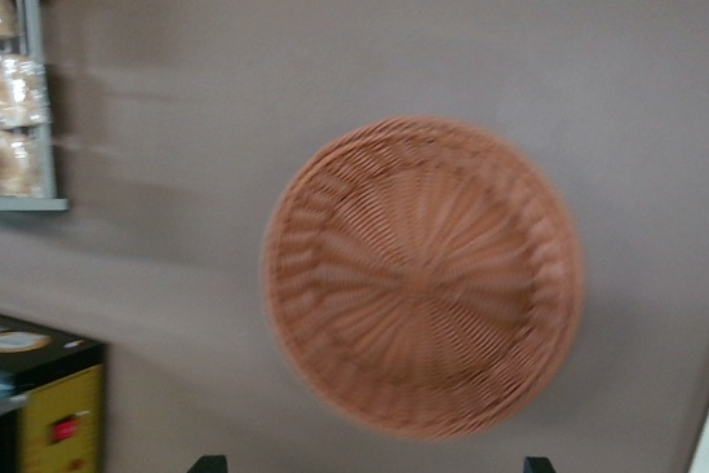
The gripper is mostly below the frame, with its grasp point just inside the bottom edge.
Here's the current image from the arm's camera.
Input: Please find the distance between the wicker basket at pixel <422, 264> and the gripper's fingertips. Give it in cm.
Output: Roughly 33.9 centimeters
